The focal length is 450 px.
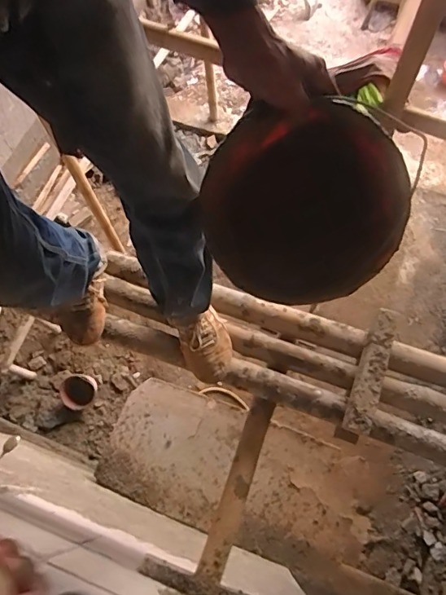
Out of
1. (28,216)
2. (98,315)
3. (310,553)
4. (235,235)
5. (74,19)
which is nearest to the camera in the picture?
(74,19)

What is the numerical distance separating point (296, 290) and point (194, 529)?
1.625 meters

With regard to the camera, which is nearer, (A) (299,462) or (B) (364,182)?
(B) (364,182)

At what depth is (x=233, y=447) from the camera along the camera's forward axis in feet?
6.457

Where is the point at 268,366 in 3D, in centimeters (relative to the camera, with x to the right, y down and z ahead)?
(9.8, 14.9, 98.3)

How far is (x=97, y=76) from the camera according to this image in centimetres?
51.3

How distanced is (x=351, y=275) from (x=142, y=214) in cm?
30.2

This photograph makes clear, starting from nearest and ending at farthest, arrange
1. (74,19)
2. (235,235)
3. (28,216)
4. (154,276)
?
(74,19), (235,235), (28,216), (154,276)

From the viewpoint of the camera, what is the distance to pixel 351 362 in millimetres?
973

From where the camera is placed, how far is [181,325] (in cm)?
94.2

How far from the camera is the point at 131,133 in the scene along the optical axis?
0.545m

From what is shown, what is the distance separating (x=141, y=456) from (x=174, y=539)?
1.237 feet

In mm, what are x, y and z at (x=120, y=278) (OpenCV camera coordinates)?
(-240, -45, 1066)

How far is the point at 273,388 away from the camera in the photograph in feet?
3.141

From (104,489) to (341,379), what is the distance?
145.1 centimetres

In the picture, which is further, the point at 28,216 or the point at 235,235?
the point at 28,216

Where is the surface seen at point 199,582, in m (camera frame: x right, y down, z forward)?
(-0.045, 0.547, 0.873)

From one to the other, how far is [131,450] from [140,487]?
0.169 meters

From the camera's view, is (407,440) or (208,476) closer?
(407,440)

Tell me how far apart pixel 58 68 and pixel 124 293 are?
59.5 centimetres

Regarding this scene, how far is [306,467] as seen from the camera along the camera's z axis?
76.54 inches

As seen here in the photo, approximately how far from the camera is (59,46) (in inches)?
19.60

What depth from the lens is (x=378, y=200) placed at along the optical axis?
52.9cm
